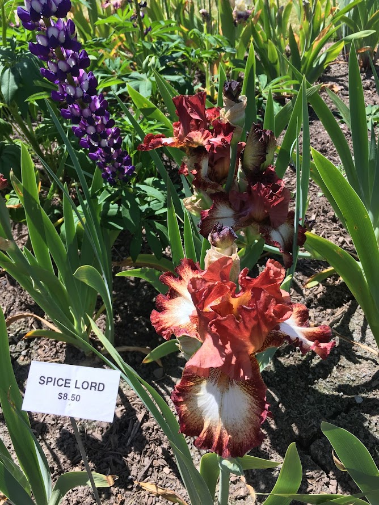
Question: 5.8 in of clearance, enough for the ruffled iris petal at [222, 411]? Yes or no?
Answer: yes

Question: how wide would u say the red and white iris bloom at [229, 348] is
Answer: 5.3 in

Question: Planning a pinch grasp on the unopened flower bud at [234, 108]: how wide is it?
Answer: 1.0 in

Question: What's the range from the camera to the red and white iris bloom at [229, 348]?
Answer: 17.9 in

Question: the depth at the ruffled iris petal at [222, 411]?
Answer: 18.3 in

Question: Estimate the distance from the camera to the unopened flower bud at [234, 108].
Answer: 21.8 in

